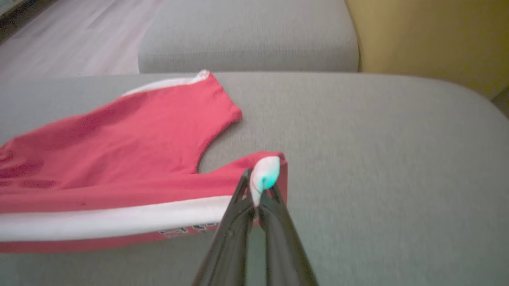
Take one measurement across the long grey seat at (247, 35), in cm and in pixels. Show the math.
Actual size ≈ 51.9 cm
Opposite edges: (145, 36), (355, 35)
Apparent size = √((355 - 145)² + (36 - 35)²) = 210 px
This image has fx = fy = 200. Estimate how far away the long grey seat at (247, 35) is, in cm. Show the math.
Depth = focal length · actual size / apparent size = 200 · 51.9 / 210 = 49.4 cm
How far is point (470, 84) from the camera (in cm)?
37.8
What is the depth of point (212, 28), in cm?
46.5
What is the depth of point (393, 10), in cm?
35.5
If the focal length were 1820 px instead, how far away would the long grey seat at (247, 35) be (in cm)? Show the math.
Depth = focal length · actual size / apparent size = 1820 · 51.9 / 210 = 449.8 cm
